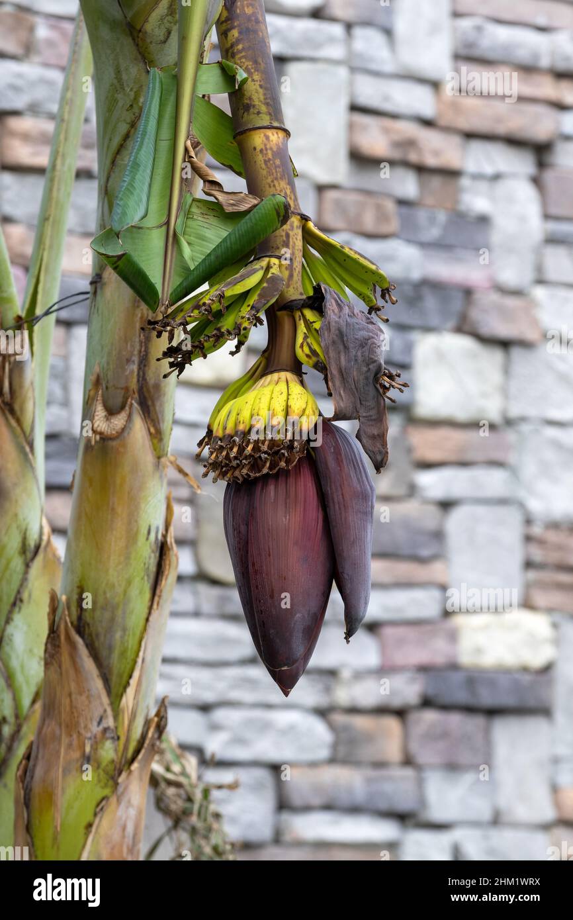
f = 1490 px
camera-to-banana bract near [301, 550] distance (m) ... 1.20
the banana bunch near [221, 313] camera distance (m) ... 1.19
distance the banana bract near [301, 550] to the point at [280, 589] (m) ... 0.04
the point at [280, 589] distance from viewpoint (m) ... 1.19
